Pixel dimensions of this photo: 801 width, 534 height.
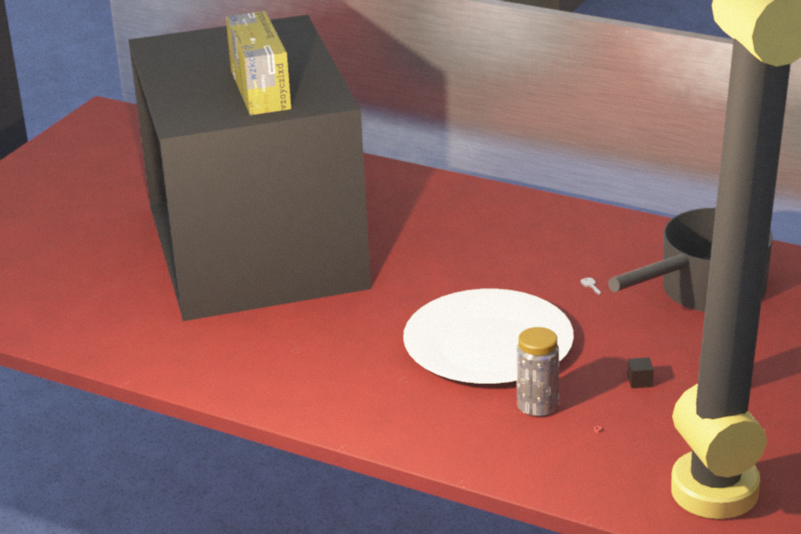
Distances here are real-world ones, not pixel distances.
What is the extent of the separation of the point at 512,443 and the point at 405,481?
6.40 inches

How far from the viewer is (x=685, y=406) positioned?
2.317 metres

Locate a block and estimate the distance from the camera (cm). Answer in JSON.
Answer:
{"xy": [640, 372], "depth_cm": 256.9}

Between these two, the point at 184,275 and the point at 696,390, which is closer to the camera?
the point at 696,390

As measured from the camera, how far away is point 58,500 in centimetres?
339.8

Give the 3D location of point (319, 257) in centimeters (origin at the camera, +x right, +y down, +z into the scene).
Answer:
(-12.8, -1.5, 279.2)

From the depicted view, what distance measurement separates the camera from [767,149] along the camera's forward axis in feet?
6.788

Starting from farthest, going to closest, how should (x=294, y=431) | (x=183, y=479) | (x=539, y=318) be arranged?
1. (x=183, y=479)
2. (x=539, y=318)
3. (x=294, y=431)

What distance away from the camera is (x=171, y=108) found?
8.883 ft

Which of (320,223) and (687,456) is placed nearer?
(687,456)

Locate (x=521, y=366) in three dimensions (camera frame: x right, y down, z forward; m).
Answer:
(0.171, 0.142, 2.497)

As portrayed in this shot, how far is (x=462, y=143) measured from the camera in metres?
3.263

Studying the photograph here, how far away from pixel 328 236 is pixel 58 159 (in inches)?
29.16

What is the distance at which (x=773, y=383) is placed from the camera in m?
2.581

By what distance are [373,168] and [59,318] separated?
685 millimetres

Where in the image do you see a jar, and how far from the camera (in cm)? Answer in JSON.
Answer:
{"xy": [537, 371], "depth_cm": 248.6}

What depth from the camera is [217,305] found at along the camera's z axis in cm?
278.8

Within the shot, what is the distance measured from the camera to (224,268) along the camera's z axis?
275.7cm

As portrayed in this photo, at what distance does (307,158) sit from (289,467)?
3.109 ft
